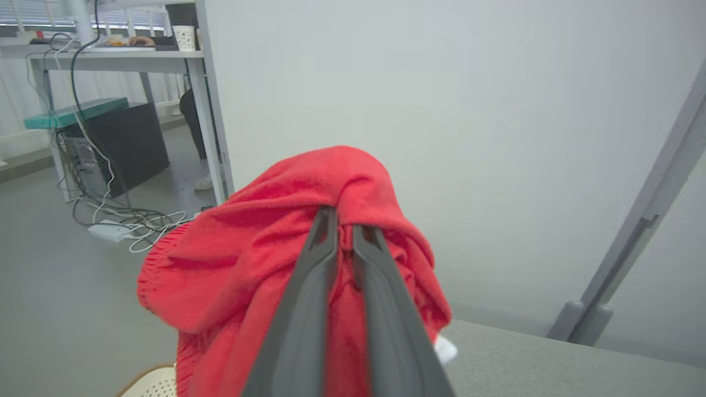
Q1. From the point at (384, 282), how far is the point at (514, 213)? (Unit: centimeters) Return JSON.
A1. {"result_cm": 64.0}

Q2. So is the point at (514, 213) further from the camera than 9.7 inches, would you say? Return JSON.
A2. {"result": true}

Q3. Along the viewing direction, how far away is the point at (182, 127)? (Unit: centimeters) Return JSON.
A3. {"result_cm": 269.0}

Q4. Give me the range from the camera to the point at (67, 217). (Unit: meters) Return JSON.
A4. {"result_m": 1.334}

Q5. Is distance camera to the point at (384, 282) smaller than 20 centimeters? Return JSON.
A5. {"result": true}

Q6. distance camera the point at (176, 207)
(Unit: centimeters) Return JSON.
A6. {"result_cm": 142.0}

